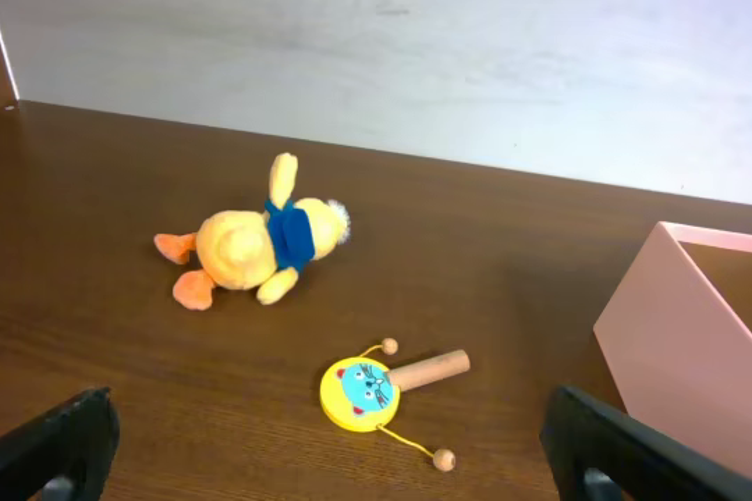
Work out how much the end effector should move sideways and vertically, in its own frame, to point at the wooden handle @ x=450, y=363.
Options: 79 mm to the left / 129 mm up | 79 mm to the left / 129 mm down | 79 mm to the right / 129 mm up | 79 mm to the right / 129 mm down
79 mm to the right / 129 mm down
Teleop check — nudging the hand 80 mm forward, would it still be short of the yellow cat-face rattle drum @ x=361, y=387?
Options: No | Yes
Yes
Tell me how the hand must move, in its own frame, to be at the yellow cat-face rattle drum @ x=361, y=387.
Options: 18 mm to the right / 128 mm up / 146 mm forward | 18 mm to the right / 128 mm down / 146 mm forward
18 mm to the right / 128 mm down / 146 mm forward
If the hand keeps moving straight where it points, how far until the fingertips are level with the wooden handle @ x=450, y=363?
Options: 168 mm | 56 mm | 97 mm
168 mm
